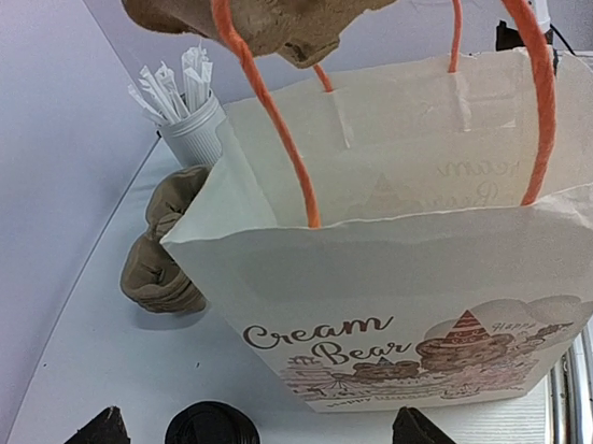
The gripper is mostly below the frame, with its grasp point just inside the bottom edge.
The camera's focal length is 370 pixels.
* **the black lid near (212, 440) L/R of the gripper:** left
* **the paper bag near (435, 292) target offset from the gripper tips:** 0.07 m to the right, then 0.01 m up, then 0.06 m forward
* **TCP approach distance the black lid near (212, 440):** 0.14 m
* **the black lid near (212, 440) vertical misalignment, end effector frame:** 0.22 m down
